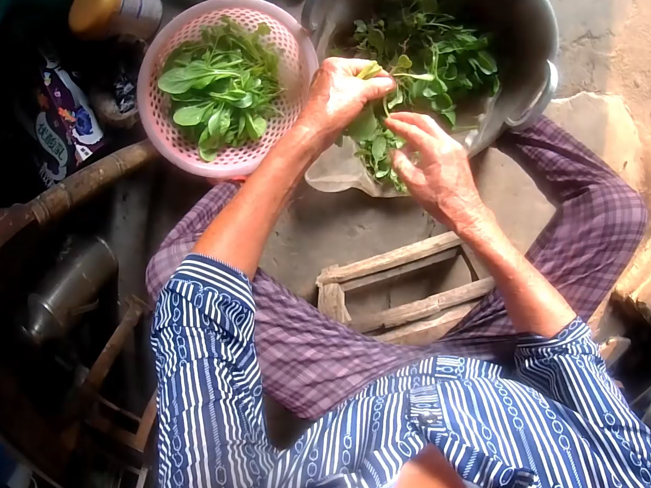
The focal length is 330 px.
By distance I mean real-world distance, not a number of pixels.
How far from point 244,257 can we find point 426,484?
0.773ft

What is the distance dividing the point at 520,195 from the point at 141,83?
2.824 ft

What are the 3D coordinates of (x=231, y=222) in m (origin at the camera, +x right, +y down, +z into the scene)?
(-0.080, -0.018, 0.269)

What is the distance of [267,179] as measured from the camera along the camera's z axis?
27.1 cm

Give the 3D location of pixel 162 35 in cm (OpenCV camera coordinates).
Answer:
(-28.9, -34.8, 41.6)

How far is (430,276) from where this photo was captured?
2.660 ft

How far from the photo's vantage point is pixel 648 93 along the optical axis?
1.691 ft

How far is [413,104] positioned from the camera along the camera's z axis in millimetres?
537

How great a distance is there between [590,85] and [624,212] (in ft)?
1.863

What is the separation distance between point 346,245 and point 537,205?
516 millimetres

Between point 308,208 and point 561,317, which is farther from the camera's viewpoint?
point 308,208

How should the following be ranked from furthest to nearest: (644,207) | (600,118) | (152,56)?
(600,118), (152,56), (644,207)

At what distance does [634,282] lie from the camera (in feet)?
2.443

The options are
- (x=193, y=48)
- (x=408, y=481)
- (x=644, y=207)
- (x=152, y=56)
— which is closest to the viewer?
(x=408, y=481)

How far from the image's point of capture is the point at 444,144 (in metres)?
0.275

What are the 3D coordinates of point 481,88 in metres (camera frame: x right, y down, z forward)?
(0.282, -0.293, 0.504)

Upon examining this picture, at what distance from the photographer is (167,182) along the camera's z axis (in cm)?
75.9

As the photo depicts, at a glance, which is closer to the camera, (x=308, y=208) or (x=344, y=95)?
(x=344, y=95)

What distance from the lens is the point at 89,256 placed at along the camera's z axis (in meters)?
0.768

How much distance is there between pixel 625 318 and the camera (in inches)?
32.92

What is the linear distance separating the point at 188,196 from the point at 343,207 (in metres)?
0.407

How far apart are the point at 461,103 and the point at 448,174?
0.367m
